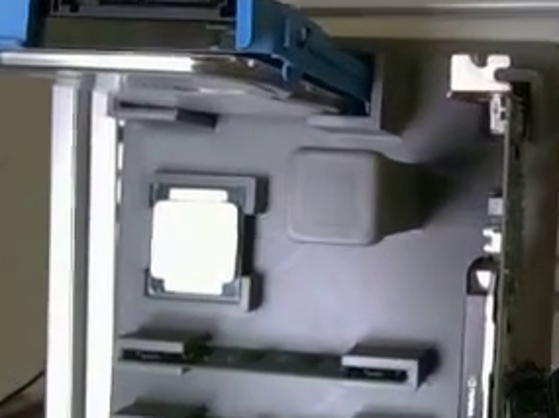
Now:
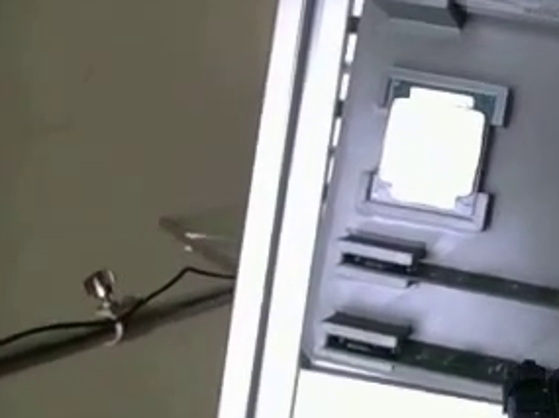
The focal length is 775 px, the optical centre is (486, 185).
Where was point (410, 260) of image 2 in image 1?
[183, 348]
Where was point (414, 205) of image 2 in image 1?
[187, 295]
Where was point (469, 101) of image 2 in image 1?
[223, 194]
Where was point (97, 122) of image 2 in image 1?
[15, 211]
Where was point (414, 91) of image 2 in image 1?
[173, 192]
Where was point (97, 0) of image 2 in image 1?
[0, 92]
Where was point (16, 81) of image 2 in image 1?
out of view
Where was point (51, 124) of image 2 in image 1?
out of view
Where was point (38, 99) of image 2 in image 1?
out of view
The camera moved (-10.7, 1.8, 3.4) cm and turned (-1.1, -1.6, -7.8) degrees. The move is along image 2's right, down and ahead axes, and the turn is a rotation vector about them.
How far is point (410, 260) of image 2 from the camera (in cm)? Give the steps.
In image 1: (183, 348)
Lens distortion: small
Corrected for the turn = (183, 348) rotated by (1.1, 1.6, 7.8) degrees = (191, 290)
Shift in x = 191 - 410 = -219 px
Pixels from centre = 191 - 486 = -295 px
Depth = (focal length · move right - pixels from centre · move ahead) / shift = (775 · (-10.7) - (-295) · 3.4) / (-219) = (-8292.5 - (-1003)) / (-219) = -7289.5 / (-219) = 33.3 cm
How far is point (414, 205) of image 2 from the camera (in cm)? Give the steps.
In image 1: (187, 295)
Lens distortion: small
Corrected for the turn = (187, 295) rotated by (1.1, 1.6, 7.8) degrees = (201, 239)
Shift in x = 201 - 414 = -213 px
Pixels from centre = 201 - 486 = -285 px
Depth = (focal length · move right - pixels from centre · move ahead) / shift = (775 · (-10.7) - (-285) · 3.4) / (-213) = (-8292.5 - (-969)) / (-213) = -7323.5 / (-213) = 34.4 cm
